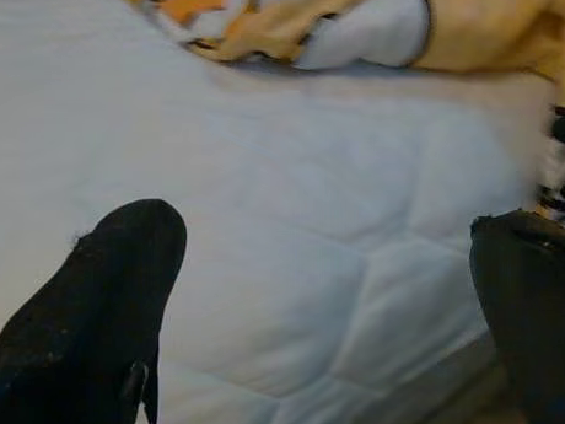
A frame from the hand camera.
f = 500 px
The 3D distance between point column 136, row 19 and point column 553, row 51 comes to 38 cm.
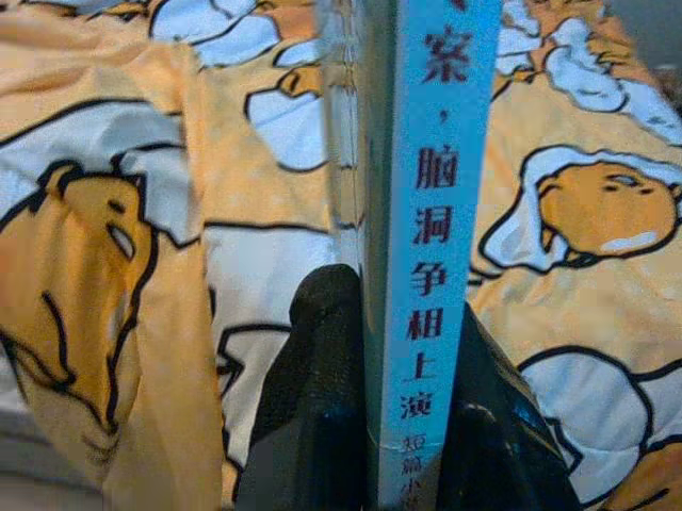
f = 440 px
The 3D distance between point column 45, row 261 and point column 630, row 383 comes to 42 cm.
